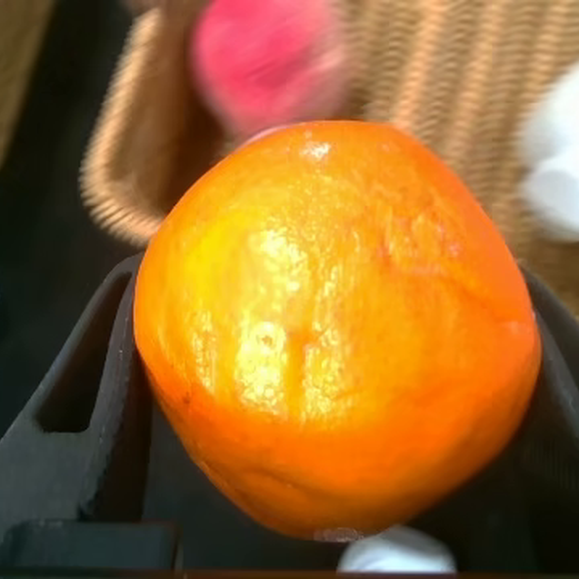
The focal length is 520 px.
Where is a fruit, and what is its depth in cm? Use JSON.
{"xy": [335, 322], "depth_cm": 7.5}
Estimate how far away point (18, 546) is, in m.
0.064
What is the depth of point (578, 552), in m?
0.080
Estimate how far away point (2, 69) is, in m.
0.254
